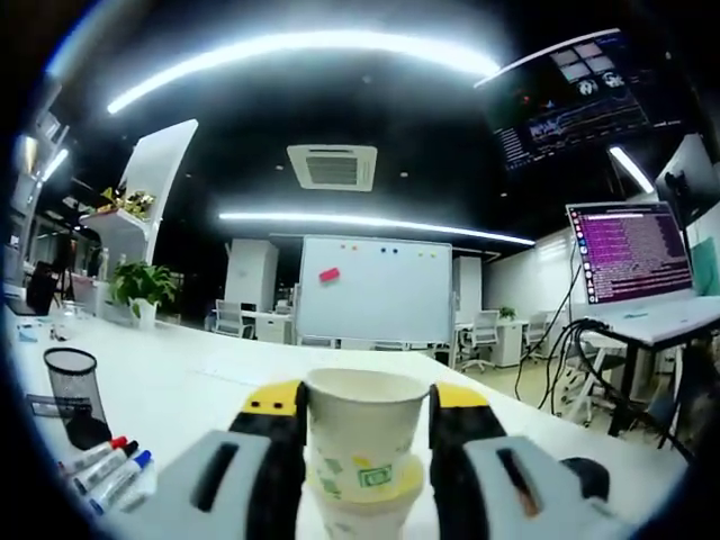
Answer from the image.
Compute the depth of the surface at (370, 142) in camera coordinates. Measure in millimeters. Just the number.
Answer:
2322
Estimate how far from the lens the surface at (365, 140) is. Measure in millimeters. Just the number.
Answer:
2288
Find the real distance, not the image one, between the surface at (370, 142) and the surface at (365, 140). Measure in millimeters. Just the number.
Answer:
70
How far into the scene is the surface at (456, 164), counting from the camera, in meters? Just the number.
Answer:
2.579
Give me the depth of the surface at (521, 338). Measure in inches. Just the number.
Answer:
132.4
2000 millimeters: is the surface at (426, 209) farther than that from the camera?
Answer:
yes
